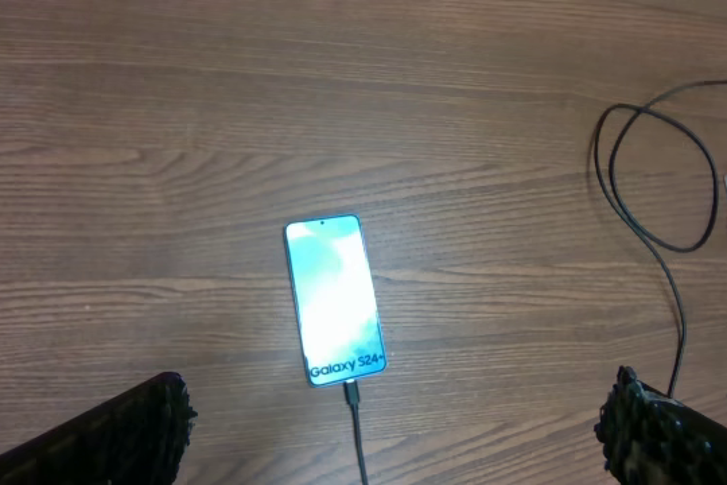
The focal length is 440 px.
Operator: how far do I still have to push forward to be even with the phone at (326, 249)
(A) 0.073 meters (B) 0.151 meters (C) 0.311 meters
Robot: C
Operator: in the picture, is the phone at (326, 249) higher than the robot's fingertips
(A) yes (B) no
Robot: A
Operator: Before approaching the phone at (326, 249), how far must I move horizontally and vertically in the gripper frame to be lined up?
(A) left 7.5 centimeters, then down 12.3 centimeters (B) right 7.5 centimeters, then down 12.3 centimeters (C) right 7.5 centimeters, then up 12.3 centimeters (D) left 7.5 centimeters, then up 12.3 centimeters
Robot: A
